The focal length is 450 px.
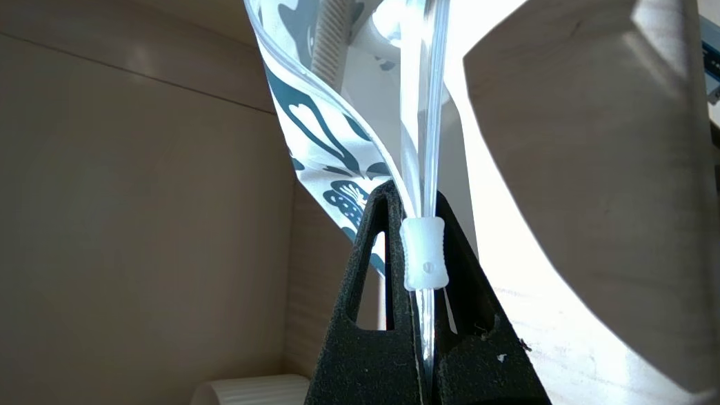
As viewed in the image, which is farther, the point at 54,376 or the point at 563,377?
the point at 54,376

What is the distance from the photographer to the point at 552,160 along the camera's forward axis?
26.7 cm

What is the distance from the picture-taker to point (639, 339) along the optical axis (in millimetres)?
218

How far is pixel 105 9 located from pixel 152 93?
3.00 inches

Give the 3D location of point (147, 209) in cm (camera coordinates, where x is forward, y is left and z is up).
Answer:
(41.6, 19.6, -0.6)

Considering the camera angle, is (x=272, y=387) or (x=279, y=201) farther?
(x=279, y=201)

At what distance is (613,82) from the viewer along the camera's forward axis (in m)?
0.249

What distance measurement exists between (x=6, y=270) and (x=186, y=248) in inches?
5.43

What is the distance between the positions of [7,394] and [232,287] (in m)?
0.194

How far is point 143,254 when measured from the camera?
41.3 centimetres

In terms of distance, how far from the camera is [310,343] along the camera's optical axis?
1.447 feet

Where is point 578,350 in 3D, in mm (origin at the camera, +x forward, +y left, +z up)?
(238, -117, -79)

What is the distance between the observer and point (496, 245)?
0.287 metres

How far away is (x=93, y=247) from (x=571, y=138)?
0.385 meters

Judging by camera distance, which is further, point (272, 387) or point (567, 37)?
point (272, 387)

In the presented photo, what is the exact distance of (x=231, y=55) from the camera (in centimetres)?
44.0

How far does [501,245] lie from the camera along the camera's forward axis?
28.4 centimetres

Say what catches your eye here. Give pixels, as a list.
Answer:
- small white zip slider (425, 254)
